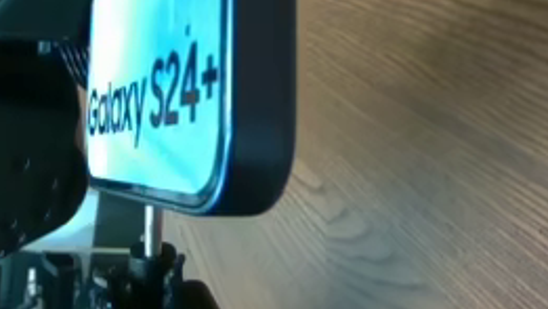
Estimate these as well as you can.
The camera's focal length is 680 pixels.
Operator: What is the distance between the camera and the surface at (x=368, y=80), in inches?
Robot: 18 inches.
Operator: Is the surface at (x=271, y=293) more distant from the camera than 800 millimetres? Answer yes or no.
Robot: No.
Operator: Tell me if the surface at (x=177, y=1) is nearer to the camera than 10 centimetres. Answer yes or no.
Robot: Yes.
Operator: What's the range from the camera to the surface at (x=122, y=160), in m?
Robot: 0.10 metres.
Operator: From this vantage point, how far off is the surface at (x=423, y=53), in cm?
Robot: 40 centimetres.
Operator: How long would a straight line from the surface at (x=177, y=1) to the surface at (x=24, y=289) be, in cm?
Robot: 266 centimetres.
